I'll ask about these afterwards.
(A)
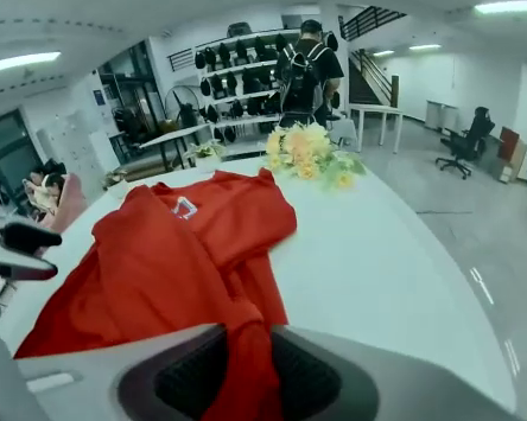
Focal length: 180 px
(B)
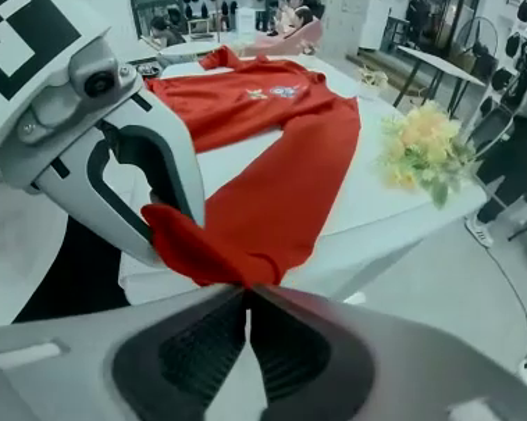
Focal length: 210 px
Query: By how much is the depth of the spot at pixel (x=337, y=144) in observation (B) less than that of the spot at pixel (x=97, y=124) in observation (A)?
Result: 283.3 centimetres
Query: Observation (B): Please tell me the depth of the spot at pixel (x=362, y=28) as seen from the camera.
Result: 307.6 centimetres
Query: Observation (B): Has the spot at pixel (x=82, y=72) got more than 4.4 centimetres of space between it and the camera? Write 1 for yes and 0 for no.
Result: 1
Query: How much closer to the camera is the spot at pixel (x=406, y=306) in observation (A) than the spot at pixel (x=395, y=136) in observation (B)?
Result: 20.2 centimetres
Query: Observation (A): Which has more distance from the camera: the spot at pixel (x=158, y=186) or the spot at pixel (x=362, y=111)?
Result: the spot at pixel (x=362, y=111)
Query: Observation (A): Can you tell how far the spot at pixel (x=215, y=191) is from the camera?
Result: 31.8 centimetres
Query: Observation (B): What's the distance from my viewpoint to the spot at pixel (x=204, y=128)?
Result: 34.5 centimetres
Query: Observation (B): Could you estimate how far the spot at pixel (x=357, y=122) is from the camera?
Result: 38.3 centimetres
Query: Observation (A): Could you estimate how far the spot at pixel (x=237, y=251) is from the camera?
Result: 17.4 centimetres
